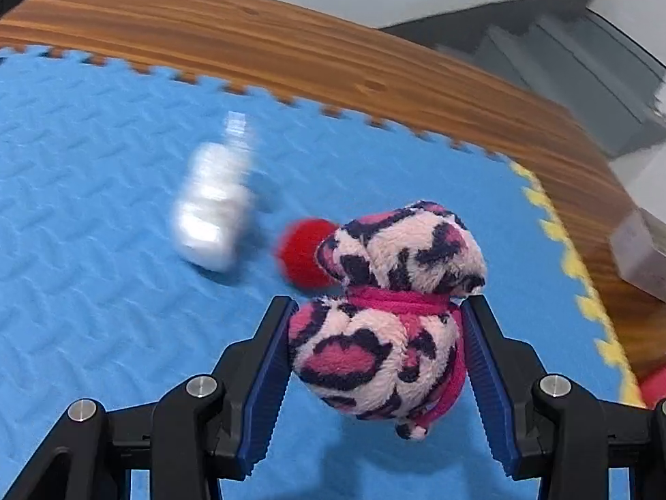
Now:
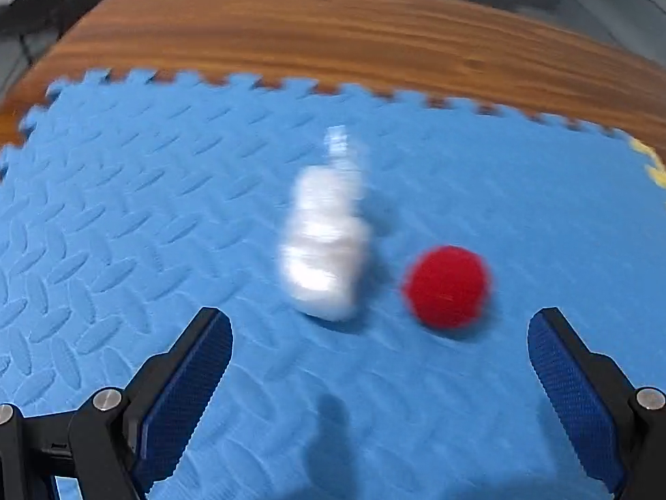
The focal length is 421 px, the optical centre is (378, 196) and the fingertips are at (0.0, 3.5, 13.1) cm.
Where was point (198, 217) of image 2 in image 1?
[112, 179]
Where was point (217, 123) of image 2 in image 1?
[138, 105]
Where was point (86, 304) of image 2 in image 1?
[9, 239]
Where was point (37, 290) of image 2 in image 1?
out of view
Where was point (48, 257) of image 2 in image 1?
out of view
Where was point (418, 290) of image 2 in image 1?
[290, 254]
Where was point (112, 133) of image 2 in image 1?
[47, 101]
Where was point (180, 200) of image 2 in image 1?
[98, 163]
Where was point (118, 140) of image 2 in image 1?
[51, 107]
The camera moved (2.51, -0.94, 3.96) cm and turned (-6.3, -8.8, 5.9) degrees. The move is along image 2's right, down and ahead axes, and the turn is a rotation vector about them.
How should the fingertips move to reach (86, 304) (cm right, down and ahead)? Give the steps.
Same point in image 1: (9, 239)
Lens distortion: too large to triangulate
Depth ≈ 15.9 cm
Right of the camera ≈ -13.8 cm
Down from the camera ≈ 5.1 cm
From the fingertips = (right, down, depth) − fingertips = (-13.8, 5.1, 15.9) − (0.0, 3.5, 13.1) = (-13.8, 1.6, 2.8) cm
Between the fingers? no
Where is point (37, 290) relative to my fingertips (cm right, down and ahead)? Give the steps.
Same point in image 1: out of view, so can't triangulate
Depth ≈ 15.4 cm
Right of the camera ≈ -16.9 cm
Down from the camera ≈ 4.6 cm
From the fingertips = (right, down, depth) − fingertips = (-16.9, 4.6, 15.4) − (0.0, 3.5, 13.1) = (-16.9, 1.1, 2.3) cm
Between the fingers? no
